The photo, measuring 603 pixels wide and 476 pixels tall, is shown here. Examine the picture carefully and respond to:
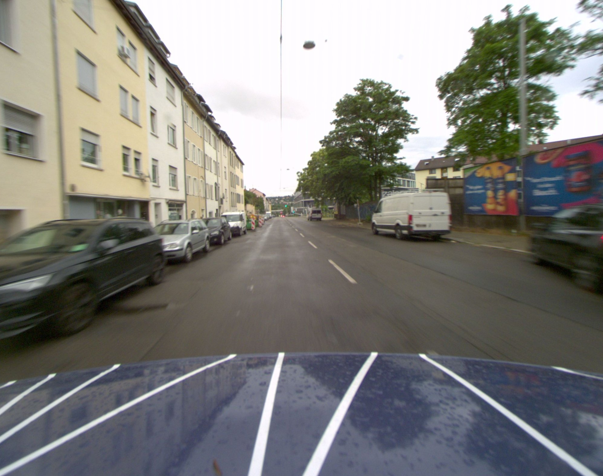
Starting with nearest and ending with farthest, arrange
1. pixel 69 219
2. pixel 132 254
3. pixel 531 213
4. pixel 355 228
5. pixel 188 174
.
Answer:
pixel 132 254 → pixel 69 219 → pixel 531 213 → pixel 188 174 → pixel 355 228

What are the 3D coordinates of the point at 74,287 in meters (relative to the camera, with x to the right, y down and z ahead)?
(-3.17, 0.69, 3.66)

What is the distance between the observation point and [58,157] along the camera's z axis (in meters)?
8.86

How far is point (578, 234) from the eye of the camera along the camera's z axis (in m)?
5.53

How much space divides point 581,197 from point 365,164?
18753mm

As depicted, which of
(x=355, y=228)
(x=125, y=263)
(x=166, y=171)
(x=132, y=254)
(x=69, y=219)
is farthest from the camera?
(x=355, y=228)

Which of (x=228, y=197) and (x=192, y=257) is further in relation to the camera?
(x=228, y=197)

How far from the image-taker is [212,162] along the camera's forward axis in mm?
31225

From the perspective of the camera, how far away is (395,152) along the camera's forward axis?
28263 mm

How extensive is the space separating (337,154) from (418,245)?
17698mm

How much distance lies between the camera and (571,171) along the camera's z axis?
10366 millimetres

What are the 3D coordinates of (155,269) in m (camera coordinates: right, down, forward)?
(-3.44, 0.74, 6.26)

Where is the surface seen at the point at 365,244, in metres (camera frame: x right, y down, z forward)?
(3.26, 0.32, 14.63)

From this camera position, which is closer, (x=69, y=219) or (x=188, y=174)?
(x=69, y=219)

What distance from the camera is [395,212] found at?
14.4m

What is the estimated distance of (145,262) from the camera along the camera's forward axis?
5.65 m

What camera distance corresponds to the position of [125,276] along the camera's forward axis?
195 inches

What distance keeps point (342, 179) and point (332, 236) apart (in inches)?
577

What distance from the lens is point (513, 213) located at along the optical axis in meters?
13.0

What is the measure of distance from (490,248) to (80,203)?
16.5 meters

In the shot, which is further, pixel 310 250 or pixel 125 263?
pixel 310 250

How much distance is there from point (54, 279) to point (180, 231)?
27.0 ft

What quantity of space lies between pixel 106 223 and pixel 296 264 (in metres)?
9.20
